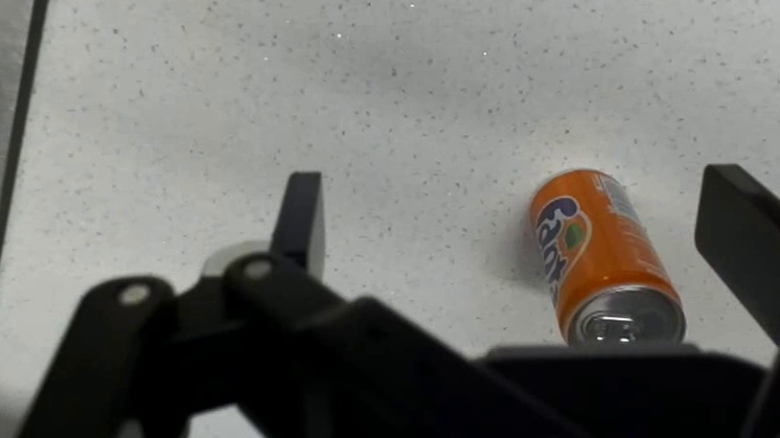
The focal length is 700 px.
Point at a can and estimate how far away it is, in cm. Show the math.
Position in the image: (609, 286)
Edges: (546, 278), (653, 247)
Size in the image = √((653 − 546)² + (278 − 247)²) = 111 px
Real size ≈ 5.3 cm
Distance = focal length × real size / size in the image = 700 × 5.3 / 111 = 33.4 cm
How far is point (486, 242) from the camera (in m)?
0.42
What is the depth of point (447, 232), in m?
0.42
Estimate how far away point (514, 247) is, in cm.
42.5
